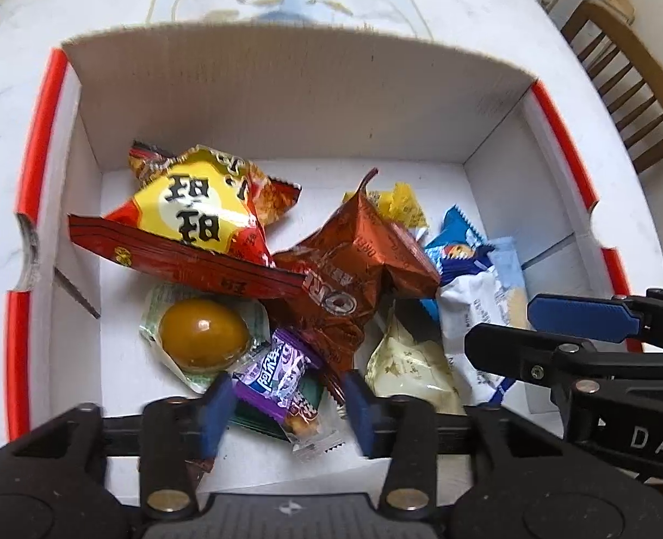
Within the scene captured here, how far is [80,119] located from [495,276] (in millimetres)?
234

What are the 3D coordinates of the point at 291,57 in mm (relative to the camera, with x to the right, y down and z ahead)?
(-18, -111, 191)

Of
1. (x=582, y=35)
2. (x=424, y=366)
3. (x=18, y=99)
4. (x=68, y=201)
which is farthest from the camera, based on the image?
(x=582, y=35)

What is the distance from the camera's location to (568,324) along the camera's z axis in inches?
6.69

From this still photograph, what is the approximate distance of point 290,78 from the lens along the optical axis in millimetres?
205

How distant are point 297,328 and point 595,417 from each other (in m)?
0.139

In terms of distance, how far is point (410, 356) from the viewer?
0.198 m

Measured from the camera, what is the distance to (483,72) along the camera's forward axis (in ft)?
0.721

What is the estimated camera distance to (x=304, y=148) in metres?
0.264

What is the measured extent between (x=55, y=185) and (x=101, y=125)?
0.083 metres

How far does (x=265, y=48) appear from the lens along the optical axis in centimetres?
18.1

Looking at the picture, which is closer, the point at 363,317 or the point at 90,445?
the point at 90,445

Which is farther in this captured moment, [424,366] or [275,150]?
[275,150]

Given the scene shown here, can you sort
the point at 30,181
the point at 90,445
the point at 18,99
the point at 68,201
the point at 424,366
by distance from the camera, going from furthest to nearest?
1. the point at 18,99
2. the point at 424,366
3. the point at 68,201
4. the point at 30,181
5. the point at 90,445

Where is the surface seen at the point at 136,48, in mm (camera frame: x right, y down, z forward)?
(-90, -108, 158)

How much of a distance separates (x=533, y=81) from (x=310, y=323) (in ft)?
0.696

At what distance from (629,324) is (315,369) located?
15.4cm

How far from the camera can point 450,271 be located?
0.179m

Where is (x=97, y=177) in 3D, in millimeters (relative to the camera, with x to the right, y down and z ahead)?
(-143, -59, 218)

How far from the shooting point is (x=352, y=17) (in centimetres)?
36.5

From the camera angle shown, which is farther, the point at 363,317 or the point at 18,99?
the point at 18,99

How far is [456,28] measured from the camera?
16.39 inches

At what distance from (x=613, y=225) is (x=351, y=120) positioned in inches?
12.77
